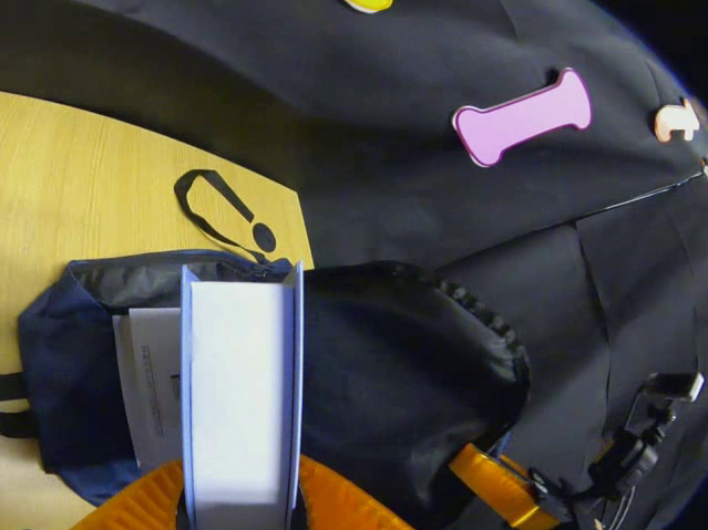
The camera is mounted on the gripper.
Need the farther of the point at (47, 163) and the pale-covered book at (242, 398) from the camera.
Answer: point at (47, 163)
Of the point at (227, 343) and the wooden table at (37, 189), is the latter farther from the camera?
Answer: yes
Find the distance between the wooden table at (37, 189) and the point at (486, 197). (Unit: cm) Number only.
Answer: 76.5
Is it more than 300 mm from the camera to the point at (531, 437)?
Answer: yes
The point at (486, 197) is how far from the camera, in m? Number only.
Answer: 0.714
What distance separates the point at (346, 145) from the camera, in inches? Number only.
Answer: 21.6
